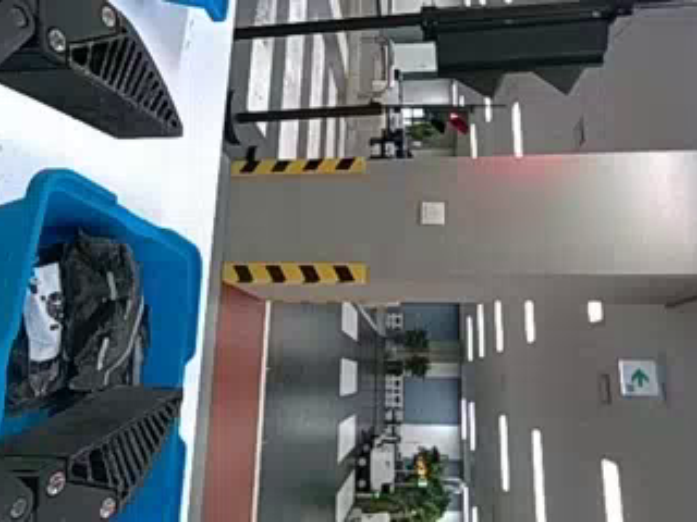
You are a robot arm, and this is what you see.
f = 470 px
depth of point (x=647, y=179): 2444 mm
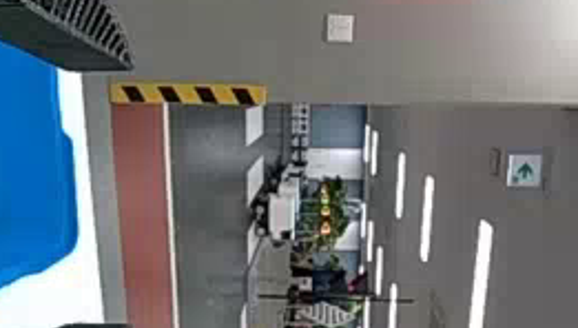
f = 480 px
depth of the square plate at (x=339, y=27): 2364 mm
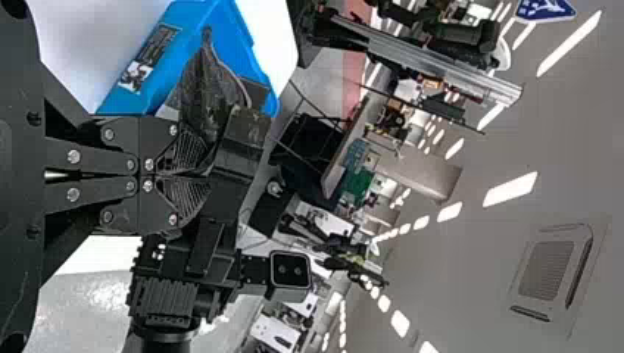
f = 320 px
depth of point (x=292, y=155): 2979 mm
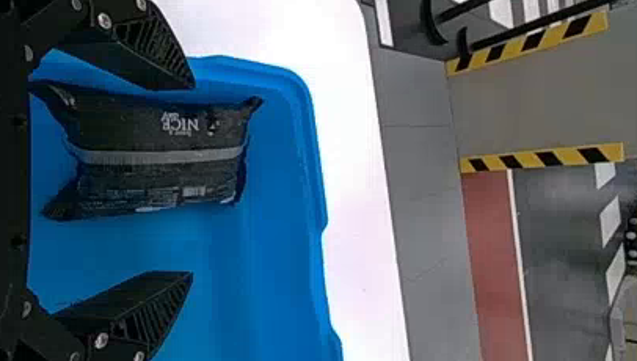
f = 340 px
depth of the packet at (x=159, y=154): 201 mm
